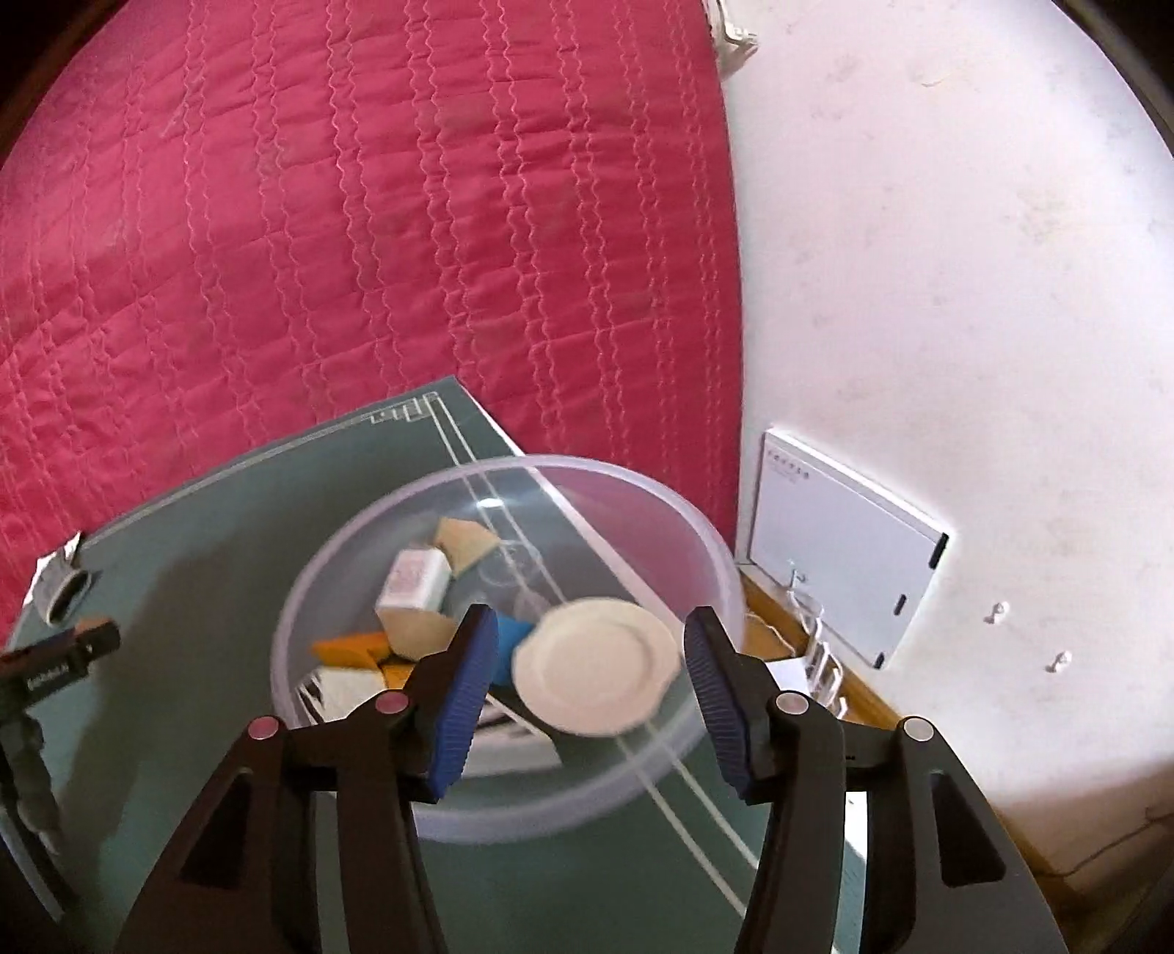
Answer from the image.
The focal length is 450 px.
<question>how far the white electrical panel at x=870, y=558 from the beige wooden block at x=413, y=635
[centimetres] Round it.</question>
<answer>72cm</answer>
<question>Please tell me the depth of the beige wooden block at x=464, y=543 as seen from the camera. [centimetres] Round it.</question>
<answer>26cm</answer>
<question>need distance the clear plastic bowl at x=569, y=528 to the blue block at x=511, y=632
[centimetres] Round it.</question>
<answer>10cm</answer>
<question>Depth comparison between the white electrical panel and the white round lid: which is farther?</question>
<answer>The white electrical panel</answer>
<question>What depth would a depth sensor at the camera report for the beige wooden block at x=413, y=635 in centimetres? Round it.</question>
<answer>18cm</answer>
